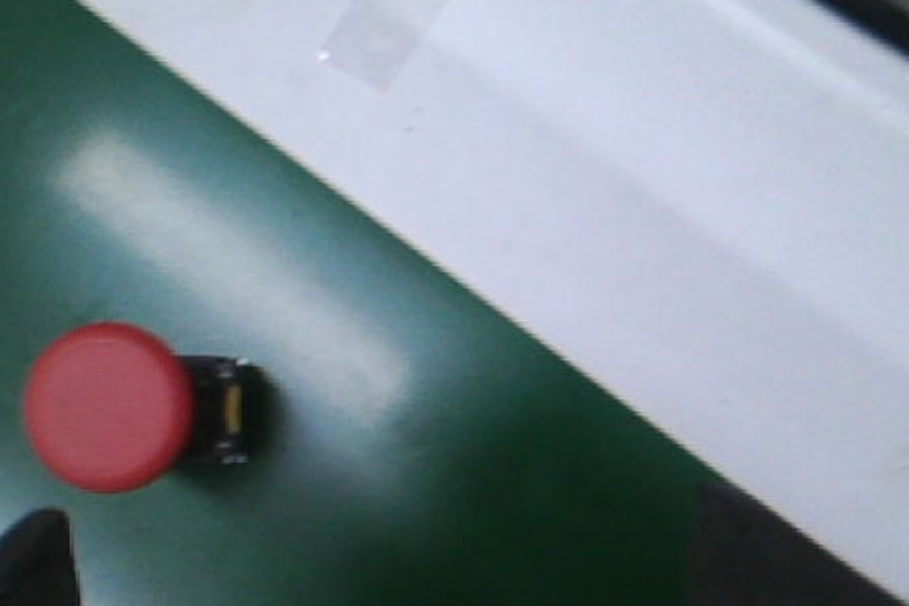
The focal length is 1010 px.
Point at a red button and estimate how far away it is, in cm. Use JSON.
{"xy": [109, 396], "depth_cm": 19.4}
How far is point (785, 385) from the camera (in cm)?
34.8
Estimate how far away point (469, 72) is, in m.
0.373
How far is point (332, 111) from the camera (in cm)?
37.4
